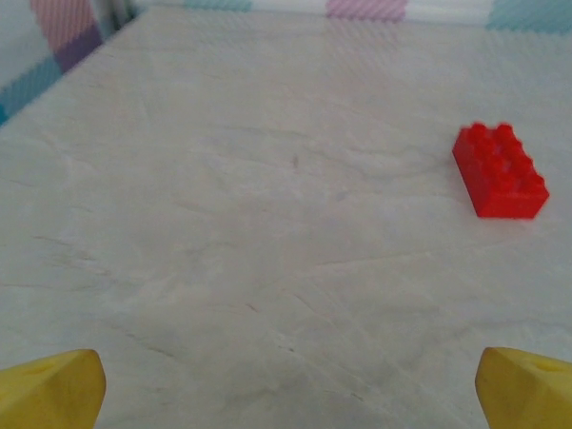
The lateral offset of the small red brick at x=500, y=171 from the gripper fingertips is 11.7 cm right.
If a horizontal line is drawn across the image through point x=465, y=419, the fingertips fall above it.
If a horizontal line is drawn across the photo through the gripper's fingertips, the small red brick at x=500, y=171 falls above it.
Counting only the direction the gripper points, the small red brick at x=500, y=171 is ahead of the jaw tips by 12.8 cm.
